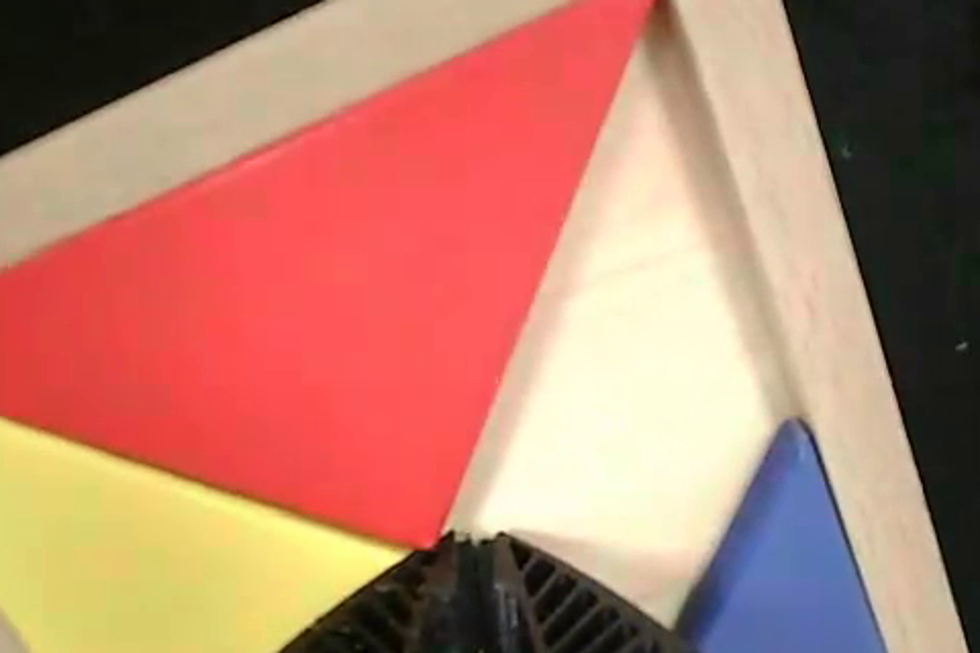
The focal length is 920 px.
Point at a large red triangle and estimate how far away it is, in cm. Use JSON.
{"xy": [301, 307], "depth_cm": 11.0}
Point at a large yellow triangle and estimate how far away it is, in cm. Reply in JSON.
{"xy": [125, 574], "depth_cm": 12.0}
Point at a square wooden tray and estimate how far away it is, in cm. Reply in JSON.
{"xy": [809, 307], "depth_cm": 11.6}
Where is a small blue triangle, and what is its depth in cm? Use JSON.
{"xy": [803, 598], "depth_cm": 13.0}
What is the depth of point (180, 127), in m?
0.104
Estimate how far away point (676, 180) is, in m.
0.112
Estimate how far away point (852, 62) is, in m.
0.111
